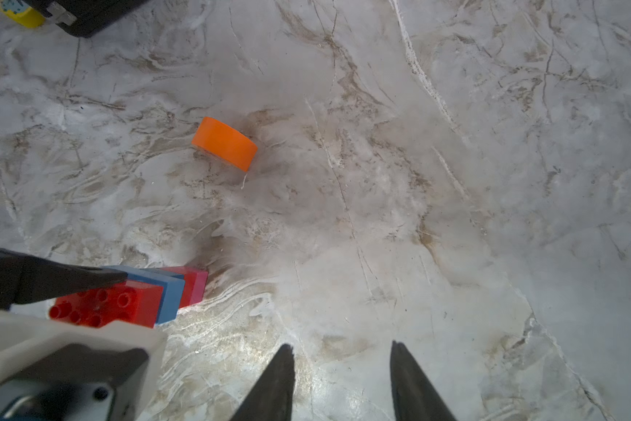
What move in the plane at right angles to the fingers makes the tool tip face the orange dome seen at [224, 143] head-on? In mm, please. A rough figure will do.
128 mm to the left / 36 mm up
How far in the gripper's pointing direction does the orange dome seen at [224, 143] lie beyond the fingertips? In mm, please. A rough figure will do.
200 mm
